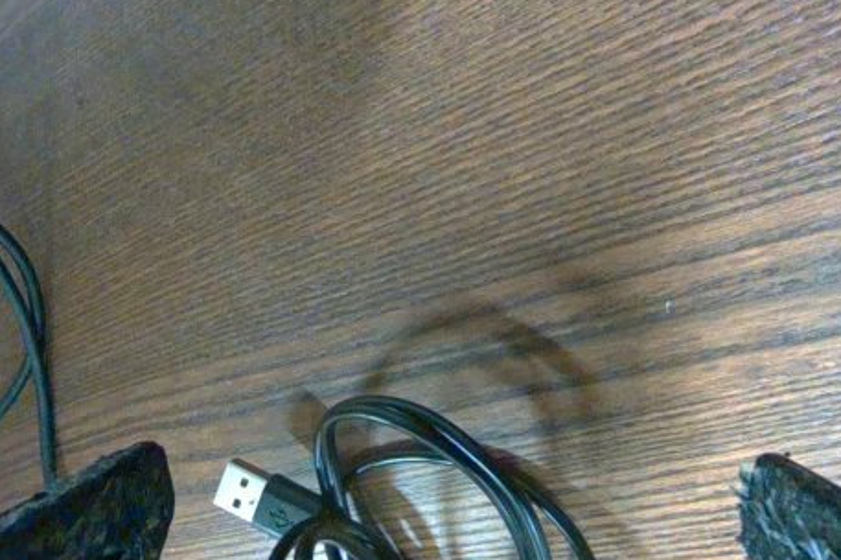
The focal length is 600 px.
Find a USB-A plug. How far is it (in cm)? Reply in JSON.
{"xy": [271, 501], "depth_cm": 15.1}
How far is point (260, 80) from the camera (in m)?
0.161
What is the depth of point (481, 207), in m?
0.139
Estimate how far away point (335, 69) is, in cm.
15.1
